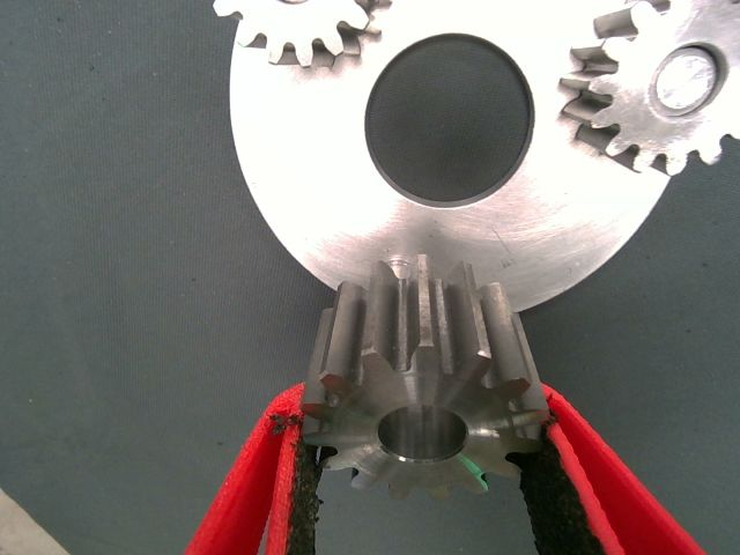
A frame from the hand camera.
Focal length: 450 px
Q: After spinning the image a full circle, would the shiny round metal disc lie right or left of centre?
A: Right.
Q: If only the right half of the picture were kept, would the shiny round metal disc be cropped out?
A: No.
